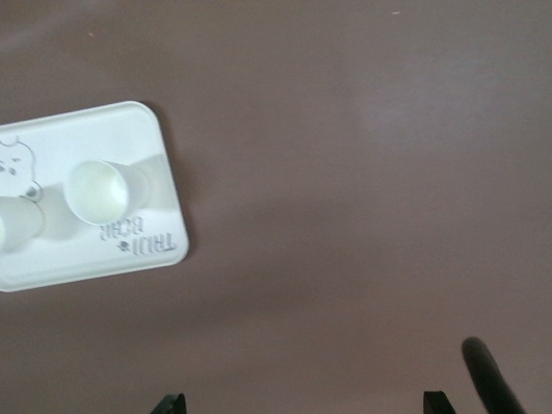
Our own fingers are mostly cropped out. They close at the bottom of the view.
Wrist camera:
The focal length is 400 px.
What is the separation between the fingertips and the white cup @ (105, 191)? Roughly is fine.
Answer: Approximately 448 mm.
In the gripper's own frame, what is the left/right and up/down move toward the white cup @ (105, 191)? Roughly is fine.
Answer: Left 266 mm; up 94 mm.
